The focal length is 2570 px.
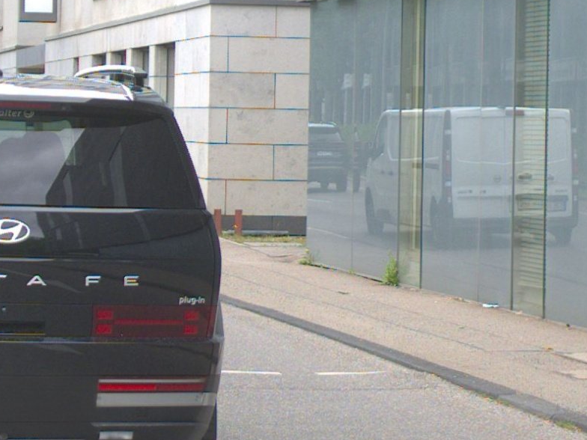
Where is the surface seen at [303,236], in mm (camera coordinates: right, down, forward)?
(141, 236, 36039)

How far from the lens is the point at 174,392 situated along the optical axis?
29.3 feet

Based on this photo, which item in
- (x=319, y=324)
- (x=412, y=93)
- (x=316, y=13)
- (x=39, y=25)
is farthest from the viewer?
(x=39, y=25)

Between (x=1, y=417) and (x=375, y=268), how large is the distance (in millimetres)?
18875

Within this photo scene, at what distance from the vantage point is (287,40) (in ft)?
119

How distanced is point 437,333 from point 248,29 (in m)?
16.5

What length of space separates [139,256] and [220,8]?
92.9 ft

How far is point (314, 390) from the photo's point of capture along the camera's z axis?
15.8 metres

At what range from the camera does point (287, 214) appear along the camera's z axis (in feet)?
119

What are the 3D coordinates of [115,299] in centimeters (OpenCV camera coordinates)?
(-61, 27, 881)

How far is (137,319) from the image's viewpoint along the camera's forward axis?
8.90m

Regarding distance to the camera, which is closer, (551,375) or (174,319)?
(174,319)

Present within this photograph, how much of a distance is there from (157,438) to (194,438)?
0.13 metres

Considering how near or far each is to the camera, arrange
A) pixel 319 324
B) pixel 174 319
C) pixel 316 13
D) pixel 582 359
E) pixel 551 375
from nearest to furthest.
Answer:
pixel 174 319, pixel 551 375, pixel 582 359, pixel 319 324, pixel 316 13

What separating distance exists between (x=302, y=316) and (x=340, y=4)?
8311 millimetres

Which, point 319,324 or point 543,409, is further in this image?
point 319,324

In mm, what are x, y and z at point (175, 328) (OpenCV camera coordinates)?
(-411, 375, 8920)

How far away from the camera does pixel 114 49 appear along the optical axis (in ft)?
161

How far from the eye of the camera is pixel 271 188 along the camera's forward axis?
119 feet

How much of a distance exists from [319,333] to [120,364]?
1136 cm

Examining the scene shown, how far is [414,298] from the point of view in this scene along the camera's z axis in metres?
24.6

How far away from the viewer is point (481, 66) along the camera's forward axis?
2346 centimetres

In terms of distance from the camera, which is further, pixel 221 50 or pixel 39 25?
pixel 39 25
